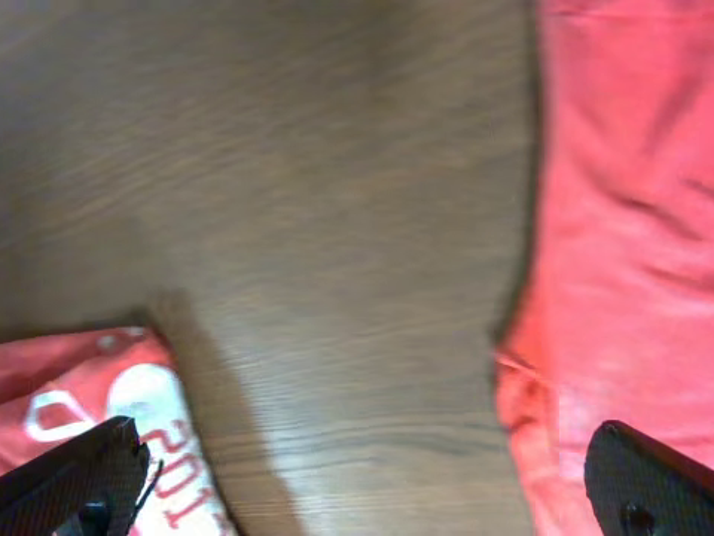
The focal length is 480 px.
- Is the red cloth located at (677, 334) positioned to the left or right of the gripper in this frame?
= right
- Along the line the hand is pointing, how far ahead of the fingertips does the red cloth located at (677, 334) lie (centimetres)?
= 9.0
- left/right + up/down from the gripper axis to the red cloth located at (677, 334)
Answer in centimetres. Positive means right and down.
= 12.3, 3.2
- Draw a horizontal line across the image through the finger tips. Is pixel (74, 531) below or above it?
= below
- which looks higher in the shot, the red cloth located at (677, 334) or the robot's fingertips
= the red cloth located at (677, 334)
